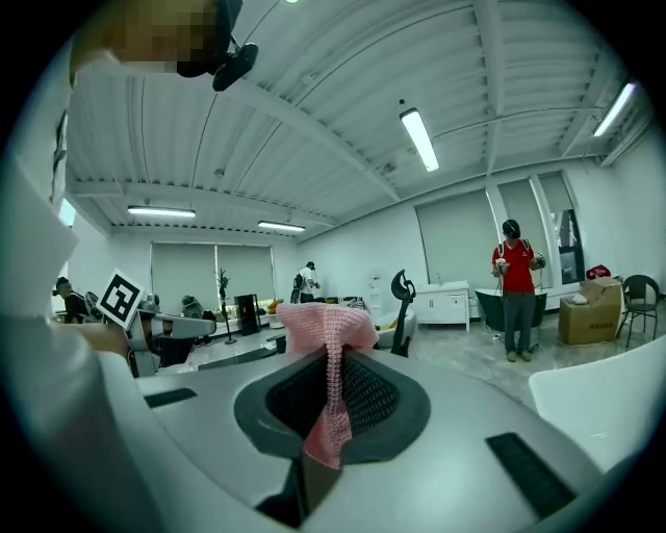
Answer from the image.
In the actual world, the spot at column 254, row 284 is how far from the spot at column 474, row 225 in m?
A straight line from the spot at column 254, row 284 to the spot at column 474, row 225 would be 5.59 meters long.
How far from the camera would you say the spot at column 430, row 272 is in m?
Seen from the camera, the spot at column 430, row 272 lies at a depth of 3.01 meters.
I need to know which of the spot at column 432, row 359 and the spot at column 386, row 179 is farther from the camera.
Looking at the spot at column 432, row 359 and the spot at column 386, row 179, the one further back is the spot at column 386, row 179.
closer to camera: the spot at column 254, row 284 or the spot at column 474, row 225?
Of the spot at column 254, row 284 and the spot at column 474, row 225, the camera is closer to the spot at column 474, row 225.
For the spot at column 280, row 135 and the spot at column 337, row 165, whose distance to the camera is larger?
Ranking the spot at column 280, row 135 and the spot at column 337, row 165 by depth, the farther comes out as the spot at column 337, row 165.
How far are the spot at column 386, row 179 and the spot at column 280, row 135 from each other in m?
The distance separating the spot at column 386, row 179 and the spot at column 280, row 135 is roughly 1.98 meters.
